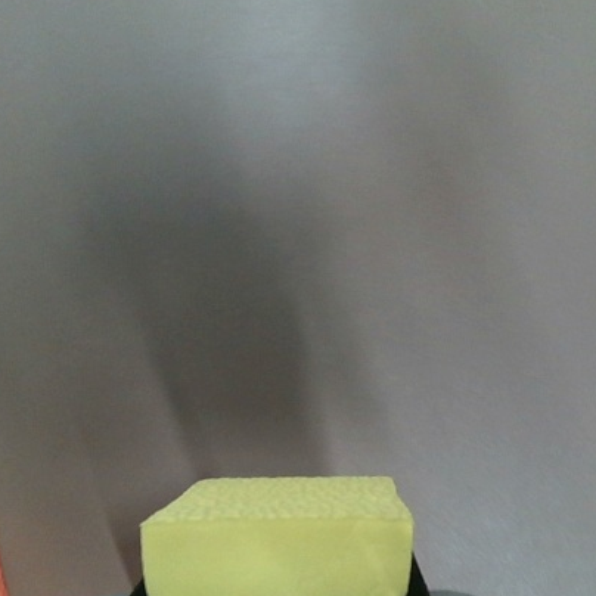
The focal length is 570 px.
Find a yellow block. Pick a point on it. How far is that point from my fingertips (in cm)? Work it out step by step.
Where the fingertips would meet: at (289, 559), depth ≈ 16.4 cm
Yellow block: at (275, 577), depth ≈ 12.2 cm
Forward = object depth - fingertip depth = 12.2 - 16.4 = -4.2 cm
Right of the fingertips ≈ 0.0 cm
Down from the fingertips ≈ -1.2 cm
Distance = √(forward² + right² + down²) = √((-4.2)² + 0.0² + (-1.2)²) = 4.4 cm
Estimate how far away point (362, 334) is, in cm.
29.3
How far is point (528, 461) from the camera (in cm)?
28.1
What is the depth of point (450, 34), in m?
0.301
